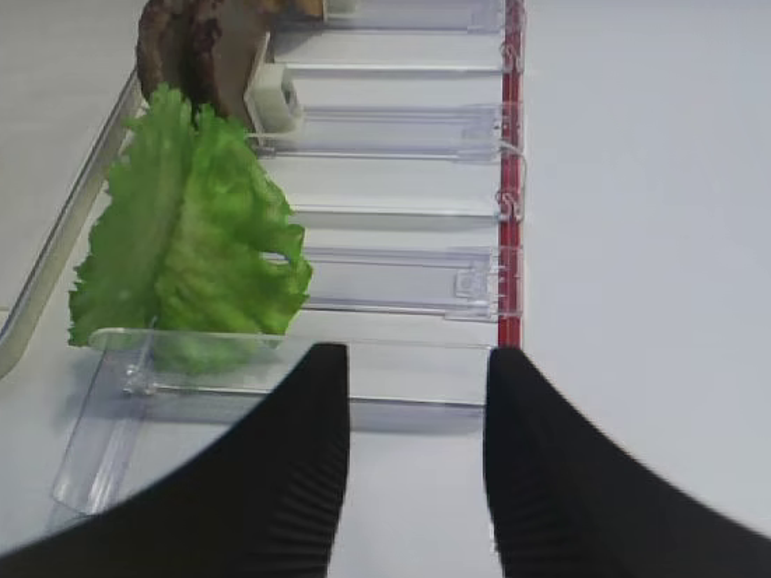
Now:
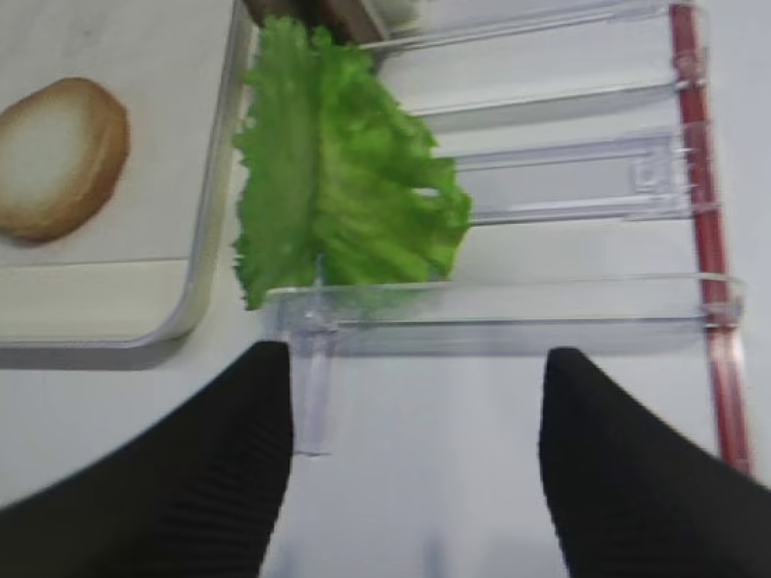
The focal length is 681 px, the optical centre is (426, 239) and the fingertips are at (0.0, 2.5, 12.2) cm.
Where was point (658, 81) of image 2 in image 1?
[485, 212]
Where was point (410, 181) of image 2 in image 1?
[261, 245]
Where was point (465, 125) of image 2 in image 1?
[319, 226]
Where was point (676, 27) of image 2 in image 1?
[505, 171]
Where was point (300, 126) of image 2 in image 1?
[167, 183]
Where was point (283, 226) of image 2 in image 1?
[127, 268]
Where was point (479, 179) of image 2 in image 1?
[323, 272]
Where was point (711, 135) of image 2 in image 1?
[521, 258]
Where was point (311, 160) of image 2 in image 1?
[169, 217]
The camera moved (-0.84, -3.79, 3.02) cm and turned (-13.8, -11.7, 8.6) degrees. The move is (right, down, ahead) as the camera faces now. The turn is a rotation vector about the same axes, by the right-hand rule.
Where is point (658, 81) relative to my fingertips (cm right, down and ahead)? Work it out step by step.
In image 1: (485, 212)
Lens distortion: small
Corrected for the turn = (485, 212) rotated by (13.8, 11.7, -8.6) degrees = (617, 18)
Shift in y = 18 - 81 = -63 px
Pixels from centre = 18 - 239 = -221 px
Depth = (focal length * move down - pixels from centre * move ahead) / shift = (681 * (-3.79) - (-221) * 3.02) / (-63) = (-2580.99 - (-667.42)) / (-63) = -1913.57 / (-63) = 30.4 cm
Right of the camera ~ 10.2 cm
Down from the camera ~ -6.9 cm
From the fingertips = (right, down, depth) - fingertips = (10.2, -6.9, 30.4) - (0.0, 2.5, 12.2) = (10.2, -9.4, 18.2) cm
If I closed now, would that point be between the fingertips? no
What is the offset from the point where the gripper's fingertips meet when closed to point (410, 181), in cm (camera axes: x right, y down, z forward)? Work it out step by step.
In image 1: (261, 245)
Lens distortion: small
Corrected for the turn = (261, 245) rotated by (13.8, 11.7, -8.6) degrees = (392, 95)
Shift in y = 95 - 181 = -86 px
Pixels from centre = 95 - 239 = -144 px
Depth = (focal length * move down - pixels from centre * move ahead) / shift = (681 * (-3.79) - (-144) * 3.02) / (-86) = (-2580.99 - (-434.88)) / (-86) = -2146.11 / (-86) = 25.0 cm
Right of the camera = (x - centre x) * depth / focal length = (410 - 426) * 25.0 / 681 = -0.6 cm
Down from the camera = (y - centre y) * depth / focal length = (181 - 239) * 25.0 / 681 = -2.1 cm
From the fingertips = (right, down, depth) - fingertips = (-0.6, -2.1, 25.0) - (0.0, 2.5, 12.2) = (-0.6, -4.6, 12.8) cm
If I closed now, would that point be between the fingertips? no
